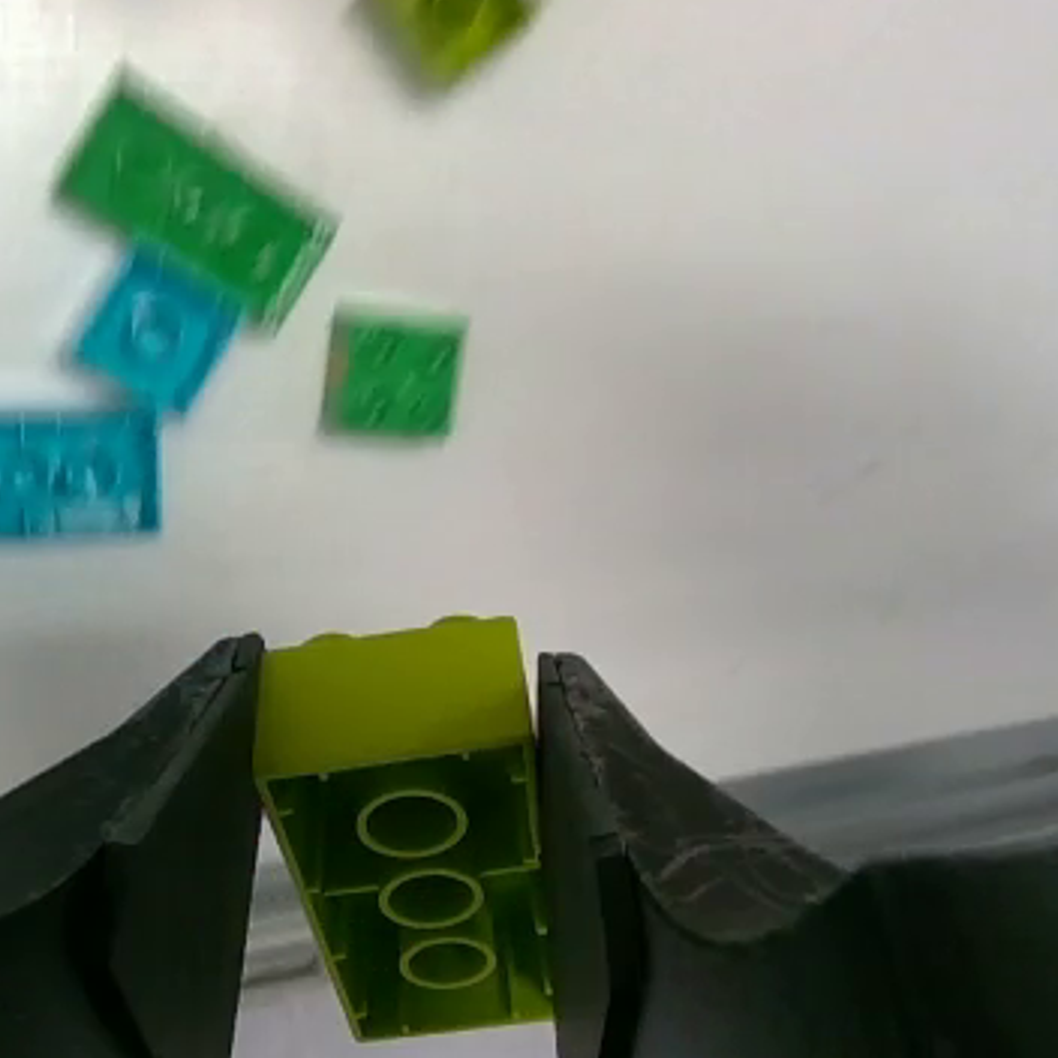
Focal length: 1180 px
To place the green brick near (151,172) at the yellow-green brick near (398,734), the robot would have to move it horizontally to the right in the image.
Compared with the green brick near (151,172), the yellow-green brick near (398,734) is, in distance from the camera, closer.
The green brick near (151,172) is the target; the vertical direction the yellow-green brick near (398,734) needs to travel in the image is up.
